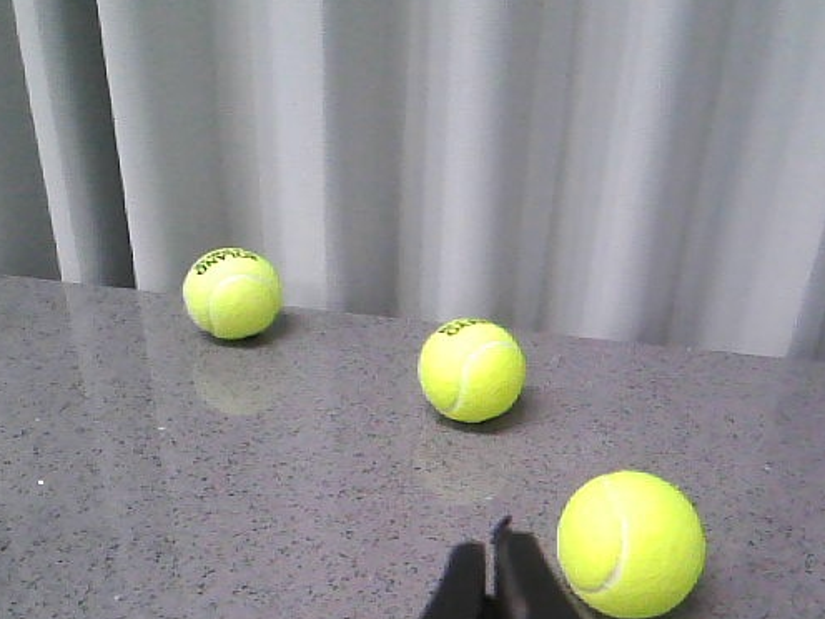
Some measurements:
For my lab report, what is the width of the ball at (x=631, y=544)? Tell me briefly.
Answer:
Best guess: 6.6 cm.
